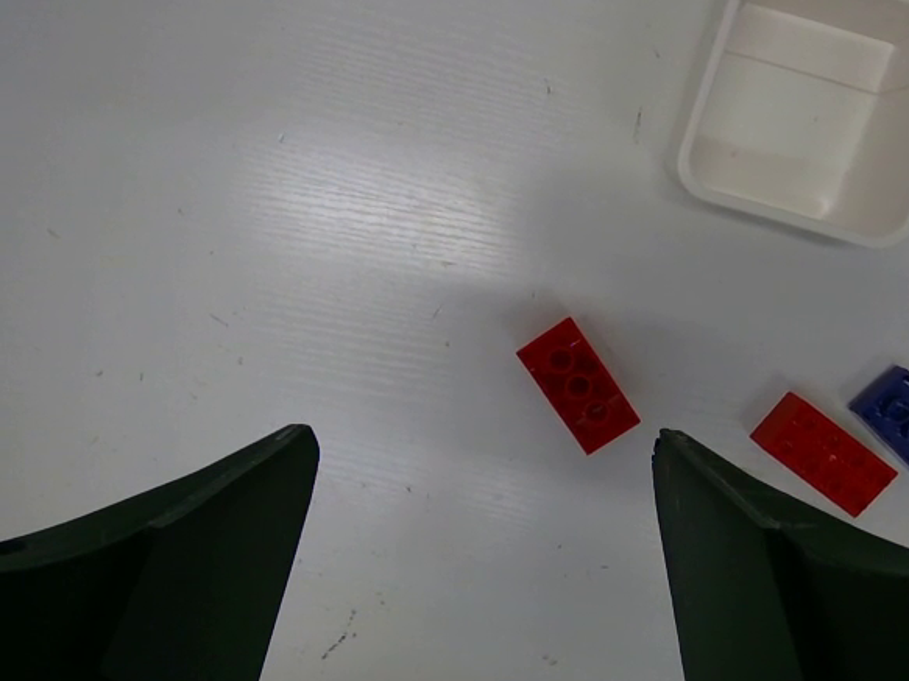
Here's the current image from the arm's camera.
[request] If one person said the dark blue brick at pixel (898, 407) is left of the red lego at pixel (558, 359) and another said the red lego at pixel (558, 359) is left of the dark blue brick at pixel (898, 407), which claim would be right, the second claim or the first claim?
A) the second claim
B) the first claim
[reply] A) the second claim
[request] If a tag for the gripper must sit beside it facing the dark blue brick at pixel (898, 407), should it go on the gripper's right or left side?
A) right
B) left
[reply] A) right
